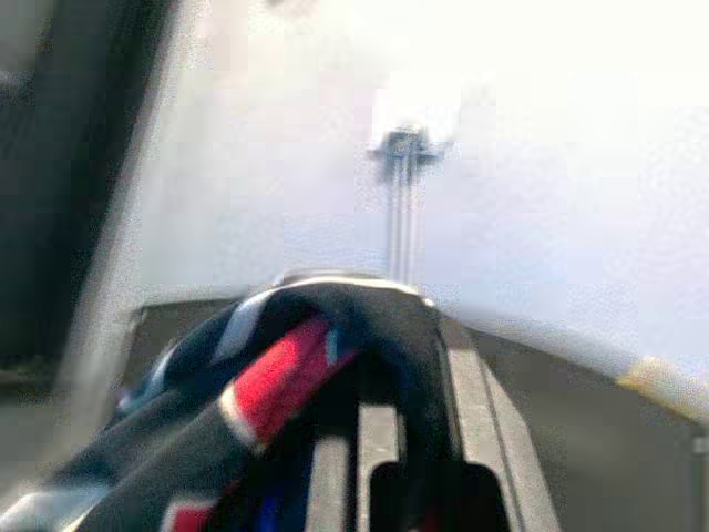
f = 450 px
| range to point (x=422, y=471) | 7 centimeters |
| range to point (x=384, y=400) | 7 centimeters |
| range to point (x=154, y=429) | 8 centimeters |
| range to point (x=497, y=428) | 7 centimeters |
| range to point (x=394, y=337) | 8 centimeters |
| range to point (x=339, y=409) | 7 centimeters |
